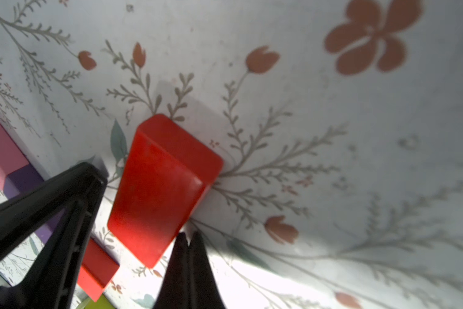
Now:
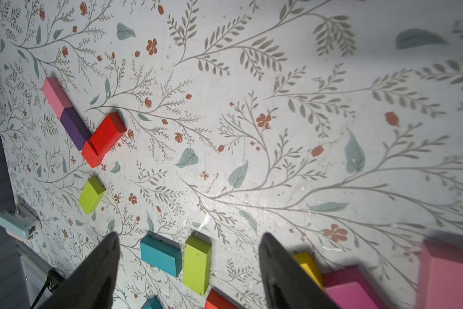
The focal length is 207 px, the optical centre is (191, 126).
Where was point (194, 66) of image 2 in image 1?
out of view
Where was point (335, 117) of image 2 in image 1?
out of view
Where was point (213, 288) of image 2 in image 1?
out of view
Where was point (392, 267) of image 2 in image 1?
out of view
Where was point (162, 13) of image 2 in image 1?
out of view
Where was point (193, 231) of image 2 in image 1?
out of view
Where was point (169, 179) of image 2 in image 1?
out of view
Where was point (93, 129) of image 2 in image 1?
hidden
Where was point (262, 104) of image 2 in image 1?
out of view
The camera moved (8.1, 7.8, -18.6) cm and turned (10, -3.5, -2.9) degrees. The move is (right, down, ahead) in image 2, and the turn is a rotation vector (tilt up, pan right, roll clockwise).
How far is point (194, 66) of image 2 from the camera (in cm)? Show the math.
Match in image 1: out of view, so can't triangulate
Estimated depth ≈ 21.3 cm
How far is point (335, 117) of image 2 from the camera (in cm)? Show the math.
Match in image 1: out of view, so can't triangulate
Estimated depth ≈ 16.0 cm
